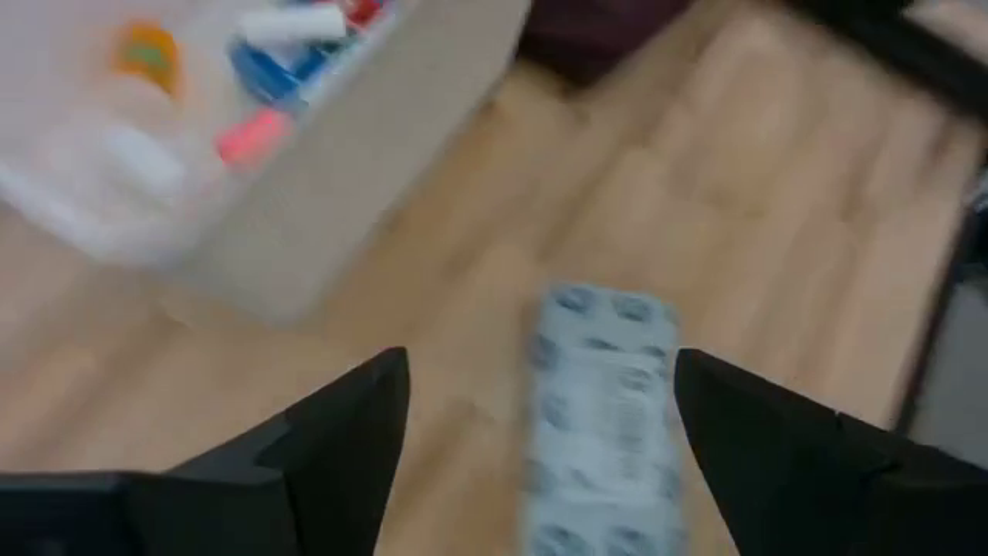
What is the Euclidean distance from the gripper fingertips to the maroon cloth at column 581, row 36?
about 436 millimeters
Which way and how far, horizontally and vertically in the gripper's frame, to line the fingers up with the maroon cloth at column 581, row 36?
right: 65 millimeters / up: 113 millimeters
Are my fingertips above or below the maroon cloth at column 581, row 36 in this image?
below
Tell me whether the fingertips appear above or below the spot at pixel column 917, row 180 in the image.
below
